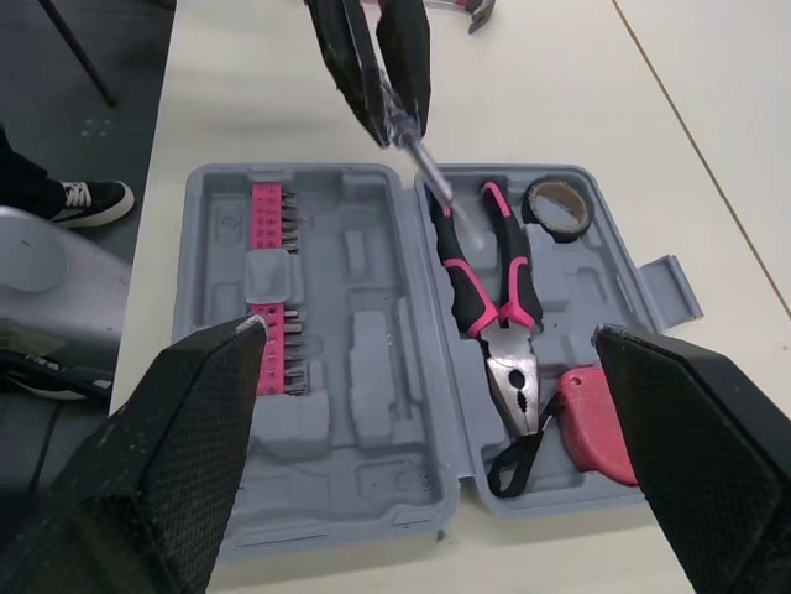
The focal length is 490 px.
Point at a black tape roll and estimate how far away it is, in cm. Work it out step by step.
Location: (553, 191)
Edge pixels: (527, 190), (586, 228)
Apparent size = sqrt((586 - 527)^2 + (228 - 190)^2) = 70 px
Physical size ≈ 4.2 cm
Depth = focal length * physical size / apparent size = 490 * 4.2 / 70 = 29.4 cm
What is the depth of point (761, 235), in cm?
33.6
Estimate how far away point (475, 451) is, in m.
0.213
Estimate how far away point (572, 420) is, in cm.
22.8
